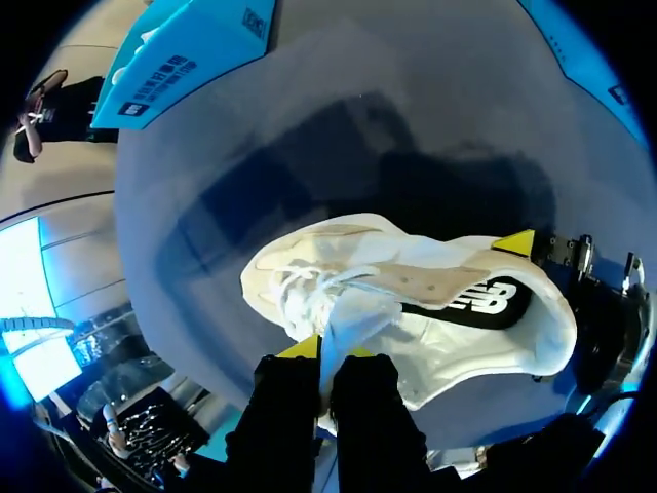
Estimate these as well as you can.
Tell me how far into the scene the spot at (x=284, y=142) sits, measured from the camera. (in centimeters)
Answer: 20.7 centimeters.
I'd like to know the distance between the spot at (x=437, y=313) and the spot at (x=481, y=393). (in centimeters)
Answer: 20.0 centimeters.
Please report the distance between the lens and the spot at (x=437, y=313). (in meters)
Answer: 0.157 meters.
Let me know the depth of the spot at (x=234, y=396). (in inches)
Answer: 14.5 inches.
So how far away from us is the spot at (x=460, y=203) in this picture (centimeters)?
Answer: 16.8 centimeters.
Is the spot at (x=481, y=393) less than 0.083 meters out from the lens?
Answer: No.
